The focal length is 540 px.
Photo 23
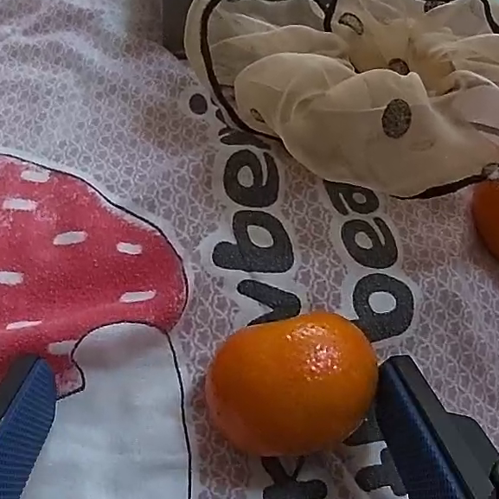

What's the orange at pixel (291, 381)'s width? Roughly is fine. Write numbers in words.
Four centimetres.

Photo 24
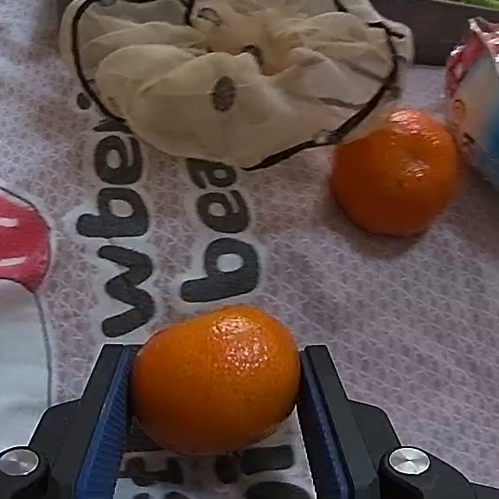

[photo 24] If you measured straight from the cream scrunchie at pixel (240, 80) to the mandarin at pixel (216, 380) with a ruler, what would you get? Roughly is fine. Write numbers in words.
Eight centimetres.

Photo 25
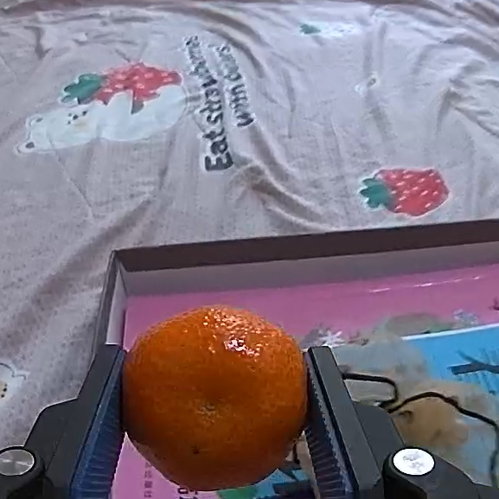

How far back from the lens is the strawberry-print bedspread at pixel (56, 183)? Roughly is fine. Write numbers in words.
Thirty-nine centimetres.

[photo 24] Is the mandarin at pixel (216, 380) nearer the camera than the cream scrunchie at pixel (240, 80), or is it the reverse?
The mandarin.

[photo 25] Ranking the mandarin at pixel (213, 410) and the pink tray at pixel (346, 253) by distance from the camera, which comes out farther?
The pink tray.

